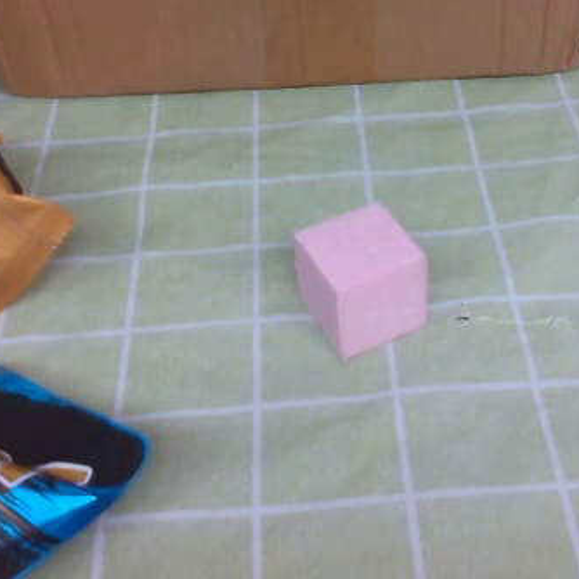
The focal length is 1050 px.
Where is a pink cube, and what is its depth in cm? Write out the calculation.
Location: (361, 266)
Endpoints: (339, 218), (389, 338)
Size in the image = sqrt((389 - 339)^2 + (338 - 218)^2) = 130 px
Actual size: about 4.8 cm
Distance = focal length * actual size / size in the image = 1050 * 4.8 / 130 = 38.8 cm
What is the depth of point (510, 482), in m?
0.341
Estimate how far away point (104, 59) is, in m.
0.500
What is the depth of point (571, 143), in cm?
47.9
